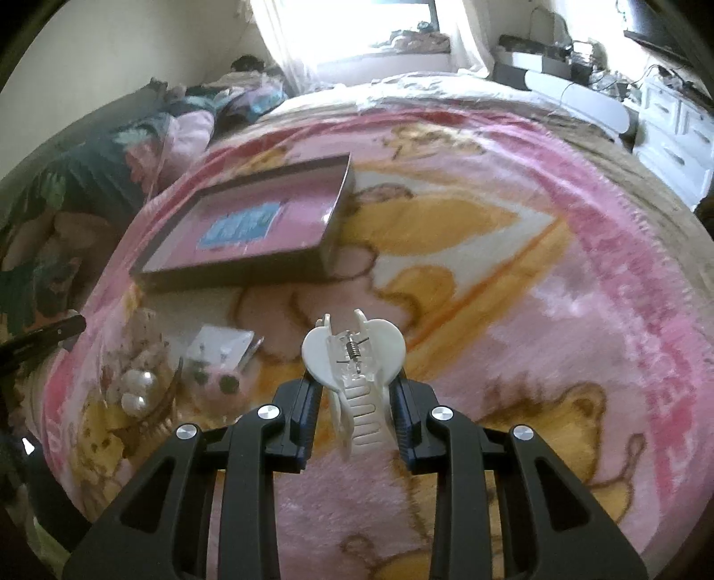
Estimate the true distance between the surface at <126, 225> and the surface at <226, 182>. 11.5 inches
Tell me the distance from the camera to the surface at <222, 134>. 40.6 inches
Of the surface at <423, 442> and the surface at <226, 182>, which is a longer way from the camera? the surface at <226, 182>
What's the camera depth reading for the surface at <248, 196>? 16.5 inches
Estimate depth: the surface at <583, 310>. 6.8 inches
